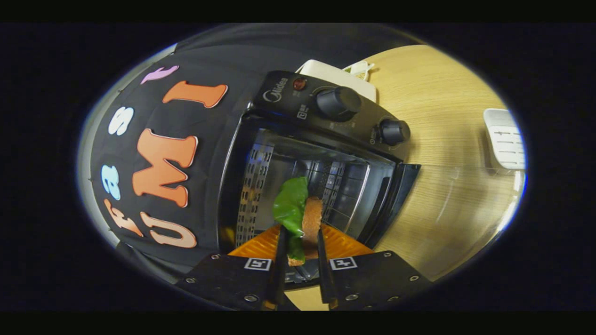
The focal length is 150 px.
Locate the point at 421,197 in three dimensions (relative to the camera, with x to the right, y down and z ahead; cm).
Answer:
(13.0, 3.5, 12.1)

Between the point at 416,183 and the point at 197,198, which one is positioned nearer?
the point at 416,183

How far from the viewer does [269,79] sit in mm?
105

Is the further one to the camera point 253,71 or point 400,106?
point 253,71

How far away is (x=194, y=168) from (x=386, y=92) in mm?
644

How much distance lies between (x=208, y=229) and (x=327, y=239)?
657 millimetres

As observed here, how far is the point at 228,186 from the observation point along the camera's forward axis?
12.2cm

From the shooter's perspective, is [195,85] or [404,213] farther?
[195,85]

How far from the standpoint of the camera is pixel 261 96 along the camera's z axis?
105 millimetres

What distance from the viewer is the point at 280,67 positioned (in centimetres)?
55.7

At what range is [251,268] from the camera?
0.06 metres

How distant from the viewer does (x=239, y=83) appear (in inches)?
20.42

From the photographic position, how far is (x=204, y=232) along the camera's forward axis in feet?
1.76

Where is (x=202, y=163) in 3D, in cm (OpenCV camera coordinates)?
(-36.7, -1.9, 51.2)

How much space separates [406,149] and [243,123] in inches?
7.22

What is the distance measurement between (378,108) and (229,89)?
597 mm

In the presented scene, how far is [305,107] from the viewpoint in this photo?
4.60 inches

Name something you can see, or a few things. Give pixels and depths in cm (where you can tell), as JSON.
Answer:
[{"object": "wooden table", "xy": [438, 96]}, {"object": "toy sandwich", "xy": [299, 212]}, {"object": "cream box", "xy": [339, 75], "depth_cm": 20.7}, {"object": "black booth cloth", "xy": [151, 153]}, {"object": "black toaster oven", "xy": [325, 108], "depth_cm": 11.8}]
